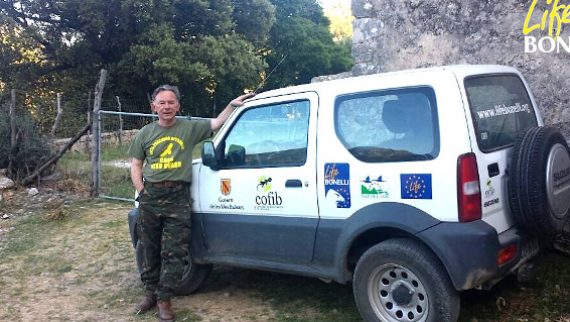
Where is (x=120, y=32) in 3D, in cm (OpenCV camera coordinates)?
(-706, -549, 2274)

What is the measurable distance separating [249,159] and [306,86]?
28.6 inches

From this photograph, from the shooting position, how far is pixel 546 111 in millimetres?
4542

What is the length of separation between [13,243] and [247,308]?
3971mm

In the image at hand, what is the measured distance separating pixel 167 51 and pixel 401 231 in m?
19.3

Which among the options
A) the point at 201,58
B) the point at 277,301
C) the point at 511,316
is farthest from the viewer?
the point at 201,58

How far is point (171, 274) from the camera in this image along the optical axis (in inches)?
167

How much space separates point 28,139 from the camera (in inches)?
383

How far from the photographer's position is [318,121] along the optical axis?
3766mm

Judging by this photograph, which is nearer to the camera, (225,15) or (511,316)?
(511,316)

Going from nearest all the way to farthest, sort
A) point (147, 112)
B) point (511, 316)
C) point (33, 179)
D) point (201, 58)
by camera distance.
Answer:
1. point (511, 316)
2. point (33, 179)
3. point (147, 112)
4. point (201, 58)

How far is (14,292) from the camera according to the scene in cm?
509

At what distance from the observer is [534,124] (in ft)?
12.7

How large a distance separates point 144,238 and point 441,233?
7.92 ft

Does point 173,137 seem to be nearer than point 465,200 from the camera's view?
No

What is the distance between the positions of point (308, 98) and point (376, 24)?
7.32 ft

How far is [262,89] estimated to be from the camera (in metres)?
32.1

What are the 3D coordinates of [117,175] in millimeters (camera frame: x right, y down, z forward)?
(-3196, 267, 10157)

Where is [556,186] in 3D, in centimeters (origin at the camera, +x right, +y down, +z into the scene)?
(177, 16, 343)

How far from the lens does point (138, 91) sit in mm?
23054

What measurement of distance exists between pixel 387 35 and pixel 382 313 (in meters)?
3.18

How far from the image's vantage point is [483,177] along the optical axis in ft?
10.4

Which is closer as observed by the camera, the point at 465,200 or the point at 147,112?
the point at 465,200
